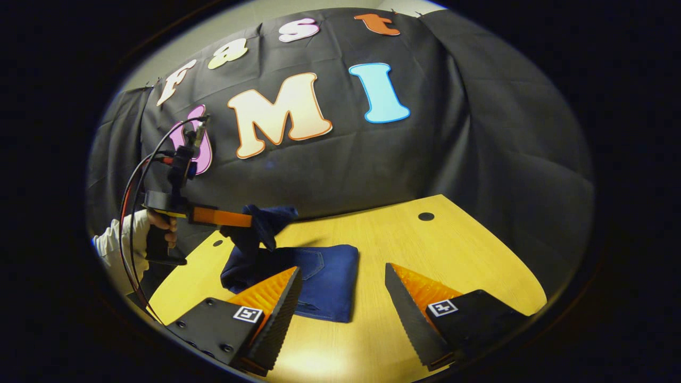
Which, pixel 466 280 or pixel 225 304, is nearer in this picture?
pixel 225 304

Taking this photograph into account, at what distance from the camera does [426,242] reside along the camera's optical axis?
392 millimetres

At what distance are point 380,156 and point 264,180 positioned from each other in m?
0.437

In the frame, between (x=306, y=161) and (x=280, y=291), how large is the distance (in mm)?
529

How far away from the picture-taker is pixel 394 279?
0.121 meters

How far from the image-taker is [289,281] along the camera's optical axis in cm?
11.4

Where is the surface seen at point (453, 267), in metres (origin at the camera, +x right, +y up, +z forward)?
(0.246, -0.178, 0.282)

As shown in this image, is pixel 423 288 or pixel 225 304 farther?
pixel 423 288

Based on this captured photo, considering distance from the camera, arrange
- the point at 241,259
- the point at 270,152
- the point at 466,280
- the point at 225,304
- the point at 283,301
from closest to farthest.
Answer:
the point at 225,304, the point at 283,301, the point at 466,280, the point at 241,259, the point at 270,152

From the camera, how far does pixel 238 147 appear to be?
0.545 metres

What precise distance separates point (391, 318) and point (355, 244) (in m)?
0.275

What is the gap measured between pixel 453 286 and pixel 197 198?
102.3 cm

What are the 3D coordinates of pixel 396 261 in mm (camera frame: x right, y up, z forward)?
(132, -179, 364)

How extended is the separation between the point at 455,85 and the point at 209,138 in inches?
41.34

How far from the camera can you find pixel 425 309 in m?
0.067

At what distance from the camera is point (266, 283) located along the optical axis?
4.19 inches

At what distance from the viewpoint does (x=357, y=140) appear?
544mm

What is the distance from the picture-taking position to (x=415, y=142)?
532 mm

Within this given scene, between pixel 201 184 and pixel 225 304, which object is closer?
pixel 225 304

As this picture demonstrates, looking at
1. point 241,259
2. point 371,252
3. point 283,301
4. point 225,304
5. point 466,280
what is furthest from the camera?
point 371,252

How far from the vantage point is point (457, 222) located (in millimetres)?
418

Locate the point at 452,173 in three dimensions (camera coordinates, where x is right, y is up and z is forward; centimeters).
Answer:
(44.3, 10.1, 57.0)

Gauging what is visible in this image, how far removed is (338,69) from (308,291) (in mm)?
758
